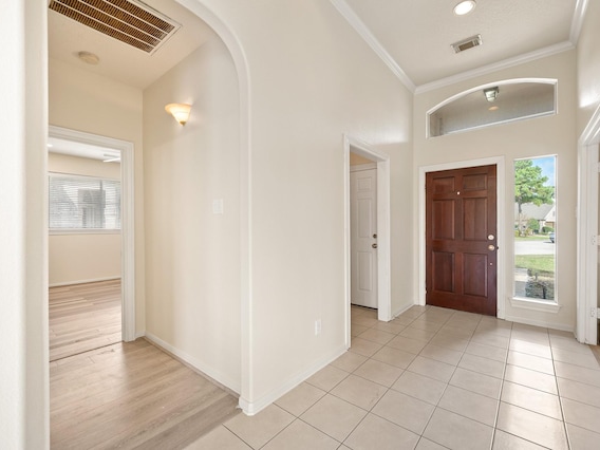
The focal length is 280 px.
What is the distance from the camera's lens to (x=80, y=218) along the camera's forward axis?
21.7 feet

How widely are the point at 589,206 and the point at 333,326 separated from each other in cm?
291

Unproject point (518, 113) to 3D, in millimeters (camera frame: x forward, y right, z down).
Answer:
(3577, 2920, -1488)

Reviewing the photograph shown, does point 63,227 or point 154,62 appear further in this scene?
point 63,227

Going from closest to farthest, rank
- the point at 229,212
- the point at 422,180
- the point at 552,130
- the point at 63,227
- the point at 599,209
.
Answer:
the point at 229,212, the point at 599,209, the point at 552,130, the point at 422,180, the point at 63,227

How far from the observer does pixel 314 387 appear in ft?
7.26

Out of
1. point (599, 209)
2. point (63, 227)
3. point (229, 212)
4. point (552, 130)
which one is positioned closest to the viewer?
point (229, 212)

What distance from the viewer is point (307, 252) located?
2.37 m

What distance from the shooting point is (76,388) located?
234 centimetres

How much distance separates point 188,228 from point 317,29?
2168 millimetres

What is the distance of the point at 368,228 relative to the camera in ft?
13.7

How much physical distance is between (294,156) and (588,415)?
271 centimetres

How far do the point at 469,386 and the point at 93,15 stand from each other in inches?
159

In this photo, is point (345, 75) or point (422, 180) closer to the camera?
point (345, 75)

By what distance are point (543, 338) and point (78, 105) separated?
5.55 metres

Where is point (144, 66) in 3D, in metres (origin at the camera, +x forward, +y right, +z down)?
(2.90, -1.56, -1.60)

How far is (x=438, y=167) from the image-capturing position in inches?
161

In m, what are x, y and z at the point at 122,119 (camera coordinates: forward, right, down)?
(3.23, -1.97, -1.17)

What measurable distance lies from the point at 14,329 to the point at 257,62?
1.91 meters

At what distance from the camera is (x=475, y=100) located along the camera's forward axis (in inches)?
154

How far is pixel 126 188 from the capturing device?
10.7 ft

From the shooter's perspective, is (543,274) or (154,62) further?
(543,274)

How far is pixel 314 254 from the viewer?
2.44 meters
